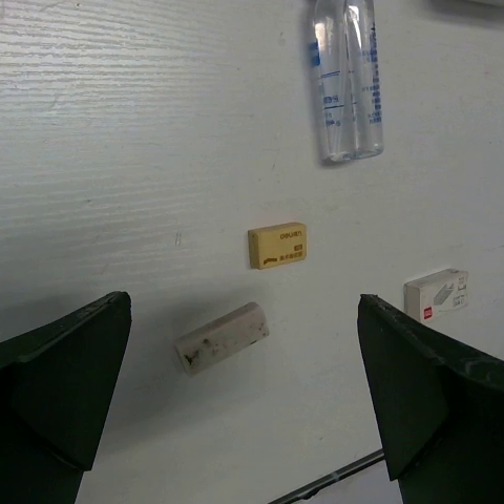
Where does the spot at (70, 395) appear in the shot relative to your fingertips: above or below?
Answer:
Below
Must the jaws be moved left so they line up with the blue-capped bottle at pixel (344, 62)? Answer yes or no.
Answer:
No
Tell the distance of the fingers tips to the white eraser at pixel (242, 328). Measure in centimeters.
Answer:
9.4 centimeters
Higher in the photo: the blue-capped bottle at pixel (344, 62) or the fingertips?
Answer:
The blue-capped bottle at pixel (344, 62)
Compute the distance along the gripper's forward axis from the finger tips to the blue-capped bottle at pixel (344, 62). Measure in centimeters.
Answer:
14.0 centimeters
